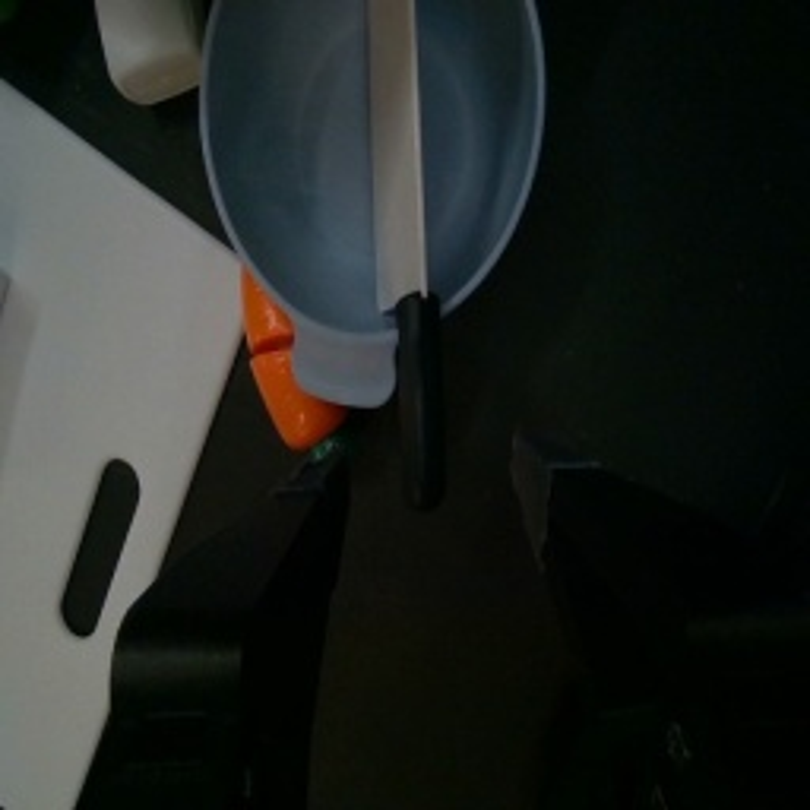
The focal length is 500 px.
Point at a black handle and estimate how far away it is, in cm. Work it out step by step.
Location: (419, 387)
Endpoints: (401, 402), (442, 401)
Span in the image = sqrt((442 - 401)^2 + (402 - 401)^2) = 41 px
Actual span ≈ 1.3 cm
Depth = focal length * actual span / span in the image = 500 * 1.3 / 41 = 15.9 cm
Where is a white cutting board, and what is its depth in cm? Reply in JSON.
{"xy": [118, 321], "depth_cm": 23.9}
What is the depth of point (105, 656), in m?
0.26
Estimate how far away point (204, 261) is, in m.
0.23
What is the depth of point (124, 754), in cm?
6.8
